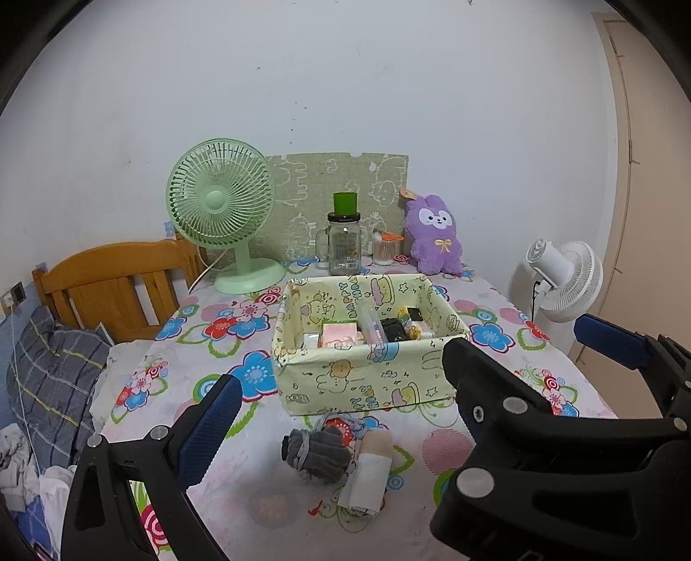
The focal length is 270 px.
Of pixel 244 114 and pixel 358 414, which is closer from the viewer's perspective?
pixel 358 414

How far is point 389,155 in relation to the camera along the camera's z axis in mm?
607

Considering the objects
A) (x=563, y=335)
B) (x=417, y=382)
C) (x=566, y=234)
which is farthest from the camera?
(x=563, y=335)

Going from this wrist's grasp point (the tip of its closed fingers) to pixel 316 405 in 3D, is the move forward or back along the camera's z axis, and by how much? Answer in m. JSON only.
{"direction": "forward", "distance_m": 0.128}

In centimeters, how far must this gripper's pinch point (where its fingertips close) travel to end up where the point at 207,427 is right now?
7.4

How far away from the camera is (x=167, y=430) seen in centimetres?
6.5

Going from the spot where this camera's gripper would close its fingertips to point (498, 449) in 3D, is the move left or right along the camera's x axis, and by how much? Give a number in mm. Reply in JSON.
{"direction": "right", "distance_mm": 34}

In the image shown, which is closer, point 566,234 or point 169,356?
point 169,356

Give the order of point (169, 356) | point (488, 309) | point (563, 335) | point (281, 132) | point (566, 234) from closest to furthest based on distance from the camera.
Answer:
point (169, 356), point (488, 309), point (281, 132), point (566, 234), point (563, 335)

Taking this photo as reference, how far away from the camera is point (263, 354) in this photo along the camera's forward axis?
0.365 m

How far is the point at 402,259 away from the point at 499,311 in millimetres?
313

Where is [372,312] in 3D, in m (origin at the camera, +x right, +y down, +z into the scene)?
(0.030, 0.013, 0.331)

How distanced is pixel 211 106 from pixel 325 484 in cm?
78.9

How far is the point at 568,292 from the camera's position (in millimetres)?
605

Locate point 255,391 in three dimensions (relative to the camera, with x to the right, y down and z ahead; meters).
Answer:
(-0.116, 0.112, 0.306)

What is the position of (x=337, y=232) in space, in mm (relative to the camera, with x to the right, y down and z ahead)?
(-22, -148, 553)

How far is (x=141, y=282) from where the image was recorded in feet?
2.131

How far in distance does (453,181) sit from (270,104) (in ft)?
1.749

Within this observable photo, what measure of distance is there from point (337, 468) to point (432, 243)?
52.8 centimetres

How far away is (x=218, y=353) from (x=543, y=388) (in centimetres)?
47.8

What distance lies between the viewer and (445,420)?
0.863 ft

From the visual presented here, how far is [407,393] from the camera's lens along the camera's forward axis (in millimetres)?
268

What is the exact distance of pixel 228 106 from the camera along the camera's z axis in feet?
1.582

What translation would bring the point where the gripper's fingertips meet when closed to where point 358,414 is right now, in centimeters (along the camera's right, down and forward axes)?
(1.2, 9.0, 14.8)

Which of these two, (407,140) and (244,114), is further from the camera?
(407,140)

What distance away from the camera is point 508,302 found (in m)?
0.495

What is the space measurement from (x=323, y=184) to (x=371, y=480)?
24.94 inches
